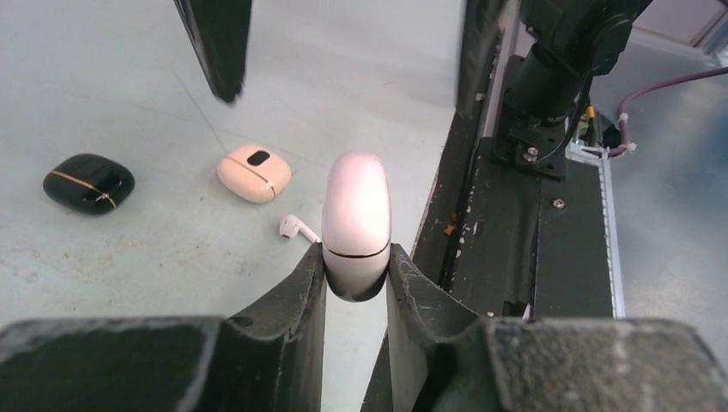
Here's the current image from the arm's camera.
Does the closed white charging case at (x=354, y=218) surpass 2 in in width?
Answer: No.
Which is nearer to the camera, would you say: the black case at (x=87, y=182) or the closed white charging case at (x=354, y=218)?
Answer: The closed white charging case.
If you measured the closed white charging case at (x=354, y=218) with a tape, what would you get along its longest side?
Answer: 2.1 in.
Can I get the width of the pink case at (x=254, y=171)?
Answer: 2.1 in.
